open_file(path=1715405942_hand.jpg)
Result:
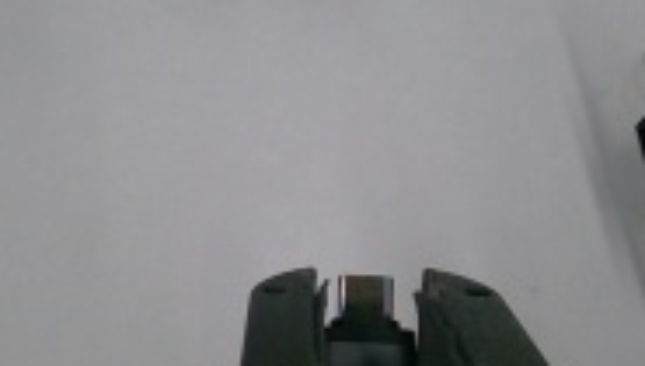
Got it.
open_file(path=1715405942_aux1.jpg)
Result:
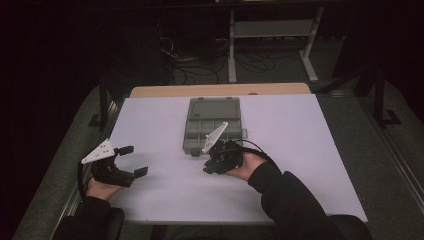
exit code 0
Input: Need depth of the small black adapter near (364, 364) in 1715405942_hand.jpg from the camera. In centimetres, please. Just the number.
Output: 9.0
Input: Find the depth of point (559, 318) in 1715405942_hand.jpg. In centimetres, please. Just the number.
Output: 18.0
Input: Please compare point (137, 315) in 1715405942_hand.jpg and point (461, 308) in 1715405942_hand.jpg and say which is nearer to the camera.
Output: point (461, 308) in 1715405942_hand.jpg
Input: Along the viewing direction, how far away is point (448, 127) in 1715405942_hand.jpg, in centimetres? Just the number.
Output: 20.3
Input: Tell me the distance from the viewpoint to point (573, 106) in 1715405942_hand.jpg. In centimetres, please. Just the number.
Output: 20.5
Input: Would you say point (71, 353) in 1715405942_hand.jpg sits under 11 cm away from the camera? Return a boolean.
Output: False
